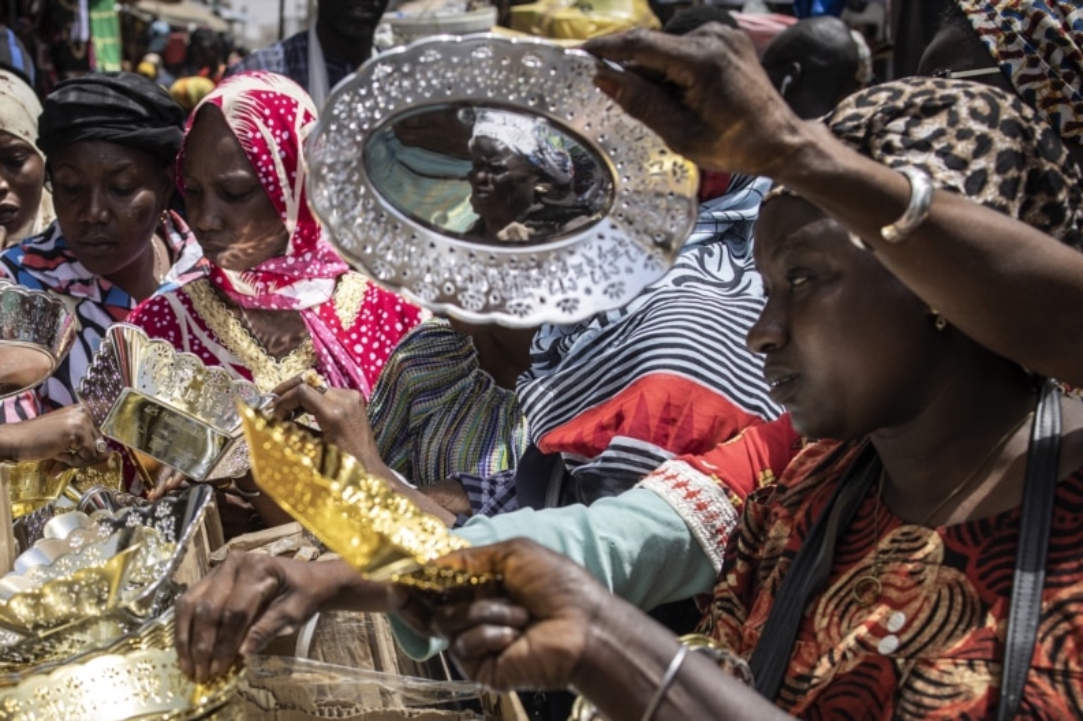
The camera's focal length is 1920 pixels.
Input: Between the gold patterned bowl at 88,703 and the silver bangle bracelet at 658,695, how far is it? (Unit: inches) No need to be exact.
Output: Close to 16 inches.
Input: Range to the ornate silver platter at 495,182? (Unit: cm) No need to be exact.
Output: The ornate silver platter at 495,182 sits about 150 centimetres away.
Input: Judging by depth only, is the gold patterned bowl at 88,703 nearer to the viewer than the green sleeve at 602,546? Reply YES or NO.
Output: YES
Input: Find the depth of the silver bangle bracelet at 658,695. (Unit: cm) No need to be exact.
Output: 124 centimetres from the camera.
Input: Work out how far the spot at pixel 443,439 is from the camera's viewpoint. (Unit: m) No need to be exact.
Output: Its depth is about 2.12 metres.
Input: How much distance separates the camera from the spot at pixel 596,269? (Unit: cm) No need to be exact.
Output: 147 centimetres, roughly.
